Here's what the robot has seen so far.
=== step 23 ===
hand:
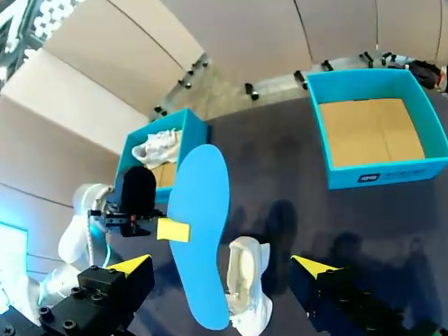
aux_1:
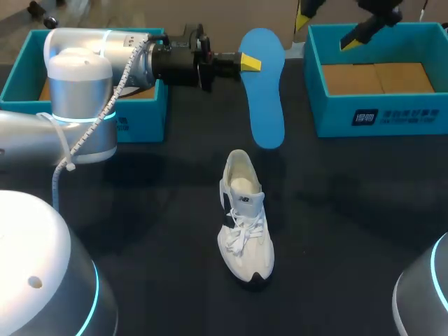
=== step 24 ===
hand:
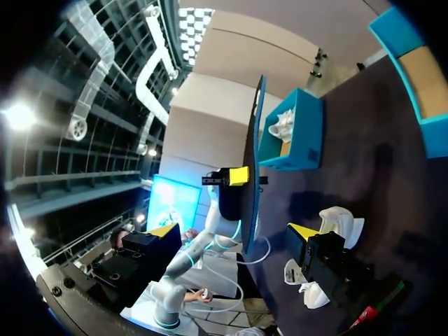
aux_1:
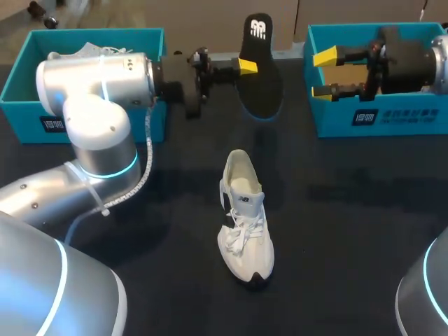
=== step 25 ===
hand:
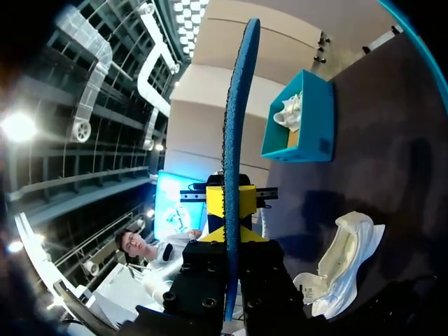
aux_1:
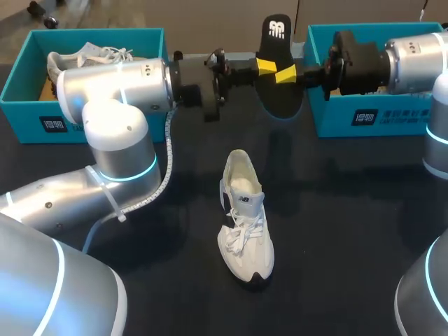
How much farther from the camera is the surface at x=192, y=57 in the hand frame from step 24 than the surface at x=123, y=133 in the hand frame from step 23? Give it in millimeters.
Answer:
2649 mm
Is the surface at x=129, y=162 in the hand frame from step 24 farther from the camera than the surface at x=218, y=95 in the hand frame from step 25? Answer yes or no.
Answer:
Yes
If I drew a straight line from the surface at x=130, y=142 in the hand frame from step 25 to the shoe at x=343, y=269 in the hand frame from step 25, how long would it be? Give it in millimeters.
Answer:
6556 mm
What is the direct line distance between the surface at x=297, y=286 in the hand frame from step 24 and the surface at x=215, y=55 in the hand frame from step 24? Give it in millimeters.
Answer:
2542 mm
